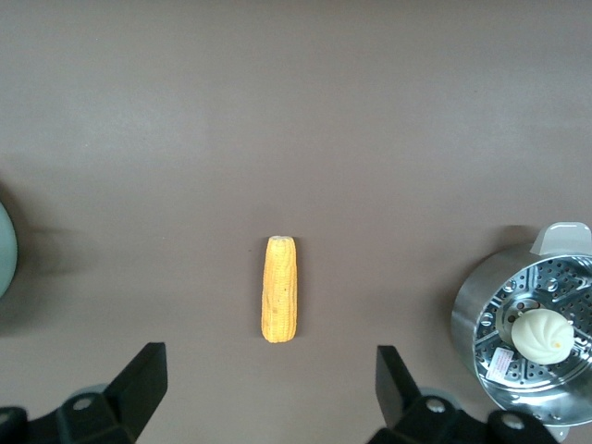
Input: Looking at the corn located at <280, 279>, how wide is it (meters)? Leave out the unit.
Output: 0.048
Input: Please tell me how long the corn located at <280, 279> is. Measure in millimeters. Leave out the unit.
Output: 155
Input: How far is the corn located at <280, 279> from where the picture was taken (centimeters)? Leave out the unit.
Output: 50.6
